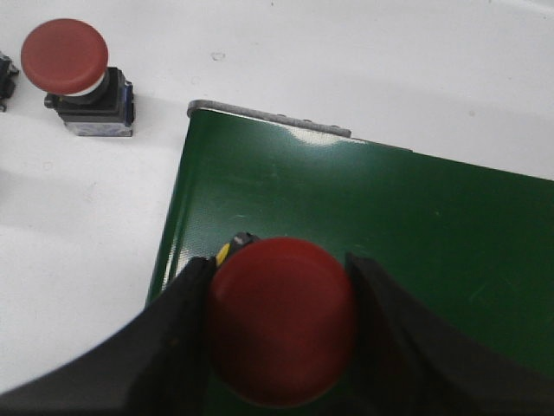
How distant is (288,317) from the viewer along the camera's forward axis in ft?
0.33

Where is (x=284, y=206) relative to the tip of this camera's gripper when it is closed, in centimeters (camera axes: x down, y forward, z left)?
(-2.5, 8.3, -0.4)

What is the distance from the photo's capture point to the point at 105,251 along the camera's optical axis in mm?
252

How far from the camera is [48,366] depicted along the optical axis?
0.772ft

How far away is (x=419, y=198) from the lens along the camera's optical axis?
8.22 inches

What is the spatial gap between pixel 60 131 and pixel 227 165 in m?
0.13

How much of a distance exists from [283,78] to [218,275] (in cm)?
21.1

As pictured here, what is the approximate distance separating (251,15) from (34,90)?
150 millimetres

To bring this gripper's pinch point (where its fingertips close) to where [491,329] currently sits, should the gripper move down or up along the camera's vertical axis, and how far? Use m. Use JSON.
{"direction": "down", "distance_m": 0.031}

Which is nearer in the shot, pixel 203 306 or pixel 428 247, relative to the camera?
pixel 203 306

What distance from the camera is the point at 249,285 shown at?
0.10 meters

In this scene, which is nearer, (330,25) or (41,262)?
(41,262)

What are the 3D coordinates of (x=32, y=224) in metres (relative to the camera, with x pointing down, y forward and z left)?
(0.020, 0.251, 0.143)

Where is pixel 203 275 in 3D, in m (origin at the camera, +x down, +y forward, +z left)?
(0.020, 0.100, 0.017)

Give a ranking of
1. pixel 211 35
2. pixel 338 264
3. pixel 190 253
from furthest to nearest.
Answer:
pixel 211 35, pixel 190 253, pixel 338 264

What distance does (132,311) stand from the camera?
0.25 meters

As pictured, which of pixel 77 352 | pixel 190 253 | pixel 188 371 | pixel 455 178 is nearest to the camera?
pixel 188 371

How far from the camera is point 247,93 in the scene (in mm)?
287

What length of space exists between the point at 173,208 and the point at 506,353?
16.6 centimetres

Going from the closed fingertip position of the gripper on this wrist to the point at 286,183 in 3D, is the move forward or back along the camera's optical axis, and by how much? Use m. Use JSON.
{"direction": "forward", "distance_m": 0.086}

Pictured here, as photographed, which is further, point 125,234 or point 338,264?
point 125,234

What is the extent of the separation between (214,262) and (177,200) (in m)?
0.09

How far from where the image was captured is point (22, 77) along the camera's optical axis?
270 millimetres

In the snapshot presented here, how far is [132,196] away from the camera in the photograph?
0.858ft

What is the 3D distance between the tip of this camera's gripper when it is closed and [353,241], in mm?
91

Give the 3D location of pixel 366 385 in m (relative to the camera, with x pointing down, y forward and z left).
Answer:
(0.042, 0.092, -0.019)

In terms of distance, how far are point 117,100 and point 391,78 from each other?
18.4 centimetres
